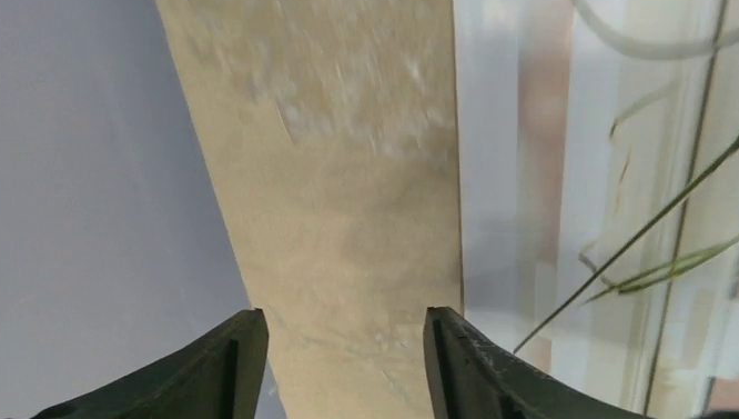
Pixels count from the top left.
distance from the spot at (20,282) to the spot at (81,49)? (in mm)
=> approx. 102 millimeters
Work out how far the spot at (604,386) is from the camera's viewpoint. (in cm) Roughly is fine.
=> approx. 14 centimeters
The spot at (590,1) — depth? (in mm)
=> approx. 107 millimeters
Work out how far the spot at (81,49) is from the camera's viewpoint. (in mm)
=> approx. 207 millimeters
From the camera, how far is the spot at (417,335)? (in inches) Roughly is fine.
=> approx. 7 inches
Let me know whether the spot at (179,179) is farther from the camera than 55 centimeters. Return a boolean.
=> false
